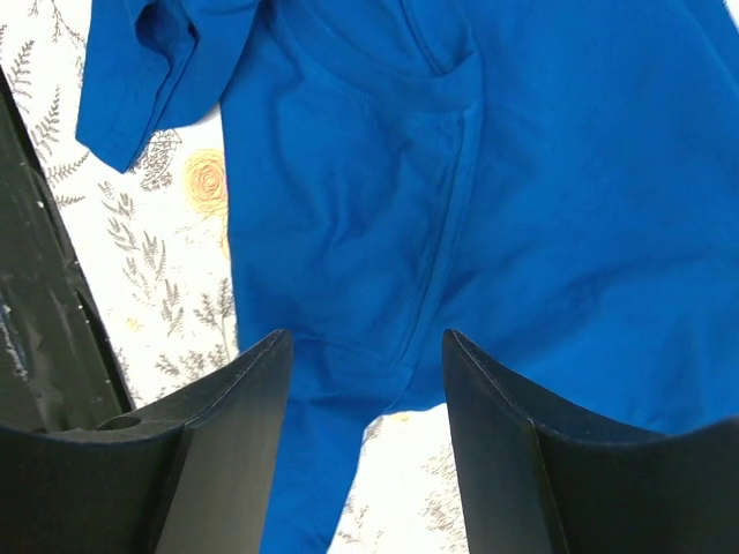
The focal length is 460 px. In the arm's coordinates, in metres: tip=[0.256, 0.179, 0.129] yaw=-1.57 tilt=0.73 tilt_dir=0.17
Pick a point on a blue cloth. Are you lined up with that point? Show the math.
Blue cloth: at (506, 172)
Going straight down, the gripper lands at: (397, 286)
Gap right in the image ≈ 0.054 m
Gap up in the image ≈ 0.061 m
Image right, in the arm's axes = (cos(yaw), sin(yaw)) = (cos(-1.57), sin(-1.57)) = (0.001, -1.000)
Image up, in the arm's axes = (-sin(yaw), cos(yaw)) = (1.000, 0.001)
Move = gap right × image right + gap up × image up = 0.054 × (0.001, -1.000) + 0.061 × (1.000, 0.001) = (0.061, -0.054) m
Target = tip + move = (0.256, 0.179) + (0.061, -0.054) = (0.317, 0.125) m
Length of the move = √(0.061² + (-0.054)²) = 0.081 m
Lined up (within 0.02 m)? 0.081 ≥ 0.02, so no
